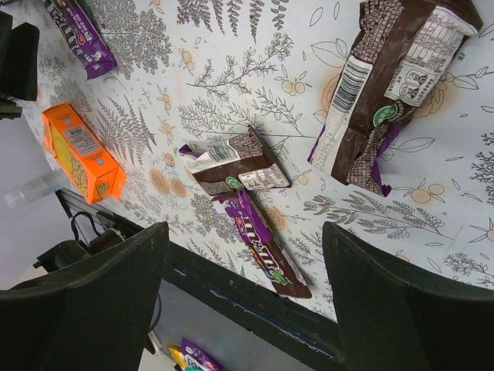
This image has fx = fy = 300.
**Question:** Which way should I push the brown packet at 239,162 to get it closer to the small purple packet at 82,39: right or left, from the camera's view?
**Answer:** left

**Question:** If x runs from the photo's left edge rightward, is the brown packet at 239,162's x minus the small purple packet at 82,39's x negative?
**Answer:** no

